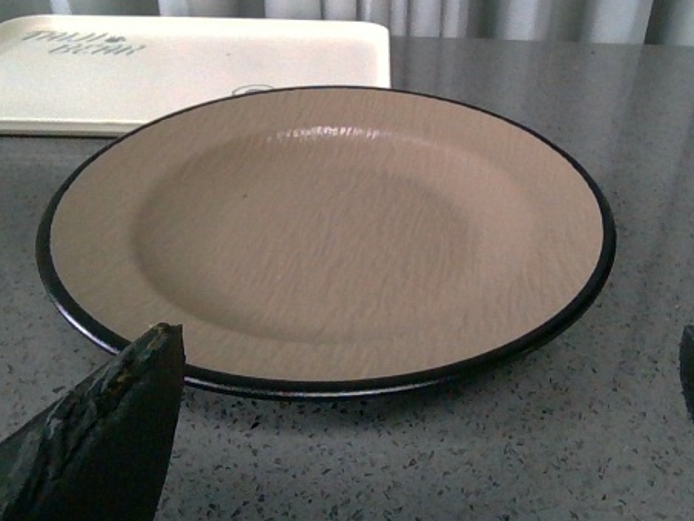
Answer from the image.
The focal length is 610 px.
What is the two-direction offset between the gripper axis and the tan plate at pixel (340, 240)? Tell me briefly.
Move 21 mm left and 79 mm down.
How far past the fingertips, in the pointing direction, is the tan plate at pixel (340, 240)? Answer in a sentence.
The approach depth from the fingertips to the tan plate at pixel (340, 240) is about 151 mm.
